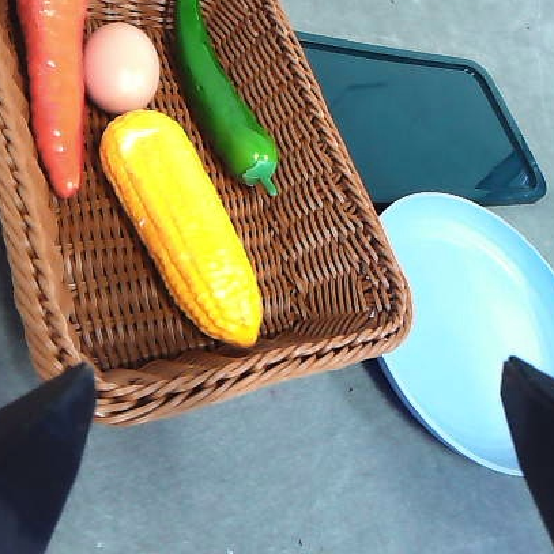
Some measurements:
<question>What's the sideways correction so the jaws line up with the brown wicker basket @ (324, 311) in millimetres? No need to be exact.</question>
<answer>13 right</answer>
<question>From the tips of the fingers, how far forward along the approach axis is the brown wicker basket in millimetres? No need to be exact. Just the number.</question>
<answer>214</answer>
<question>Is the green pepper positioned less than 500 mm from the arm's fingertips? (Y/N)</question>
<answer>Y.</answer>
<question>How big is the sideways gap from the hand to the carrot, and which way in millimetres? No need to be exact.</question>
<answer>130 left</answer>
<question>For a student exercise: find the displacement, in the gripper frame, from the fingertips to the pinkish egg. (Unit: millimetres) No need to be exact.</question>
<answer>100 left, 36 up, 250 forward</answer>
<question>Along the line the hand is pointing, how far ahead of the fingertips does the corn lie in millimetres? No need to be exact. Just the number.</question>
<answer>179</answer>
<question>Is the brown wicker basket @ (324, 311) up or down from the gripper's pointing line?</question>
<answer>down</answer>
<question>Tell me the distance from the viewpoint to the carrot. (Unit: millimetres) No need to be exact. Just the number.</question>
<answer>323</answer>
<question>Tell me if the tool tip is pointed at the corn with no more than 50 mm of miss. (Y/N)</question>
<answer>N.</answer>
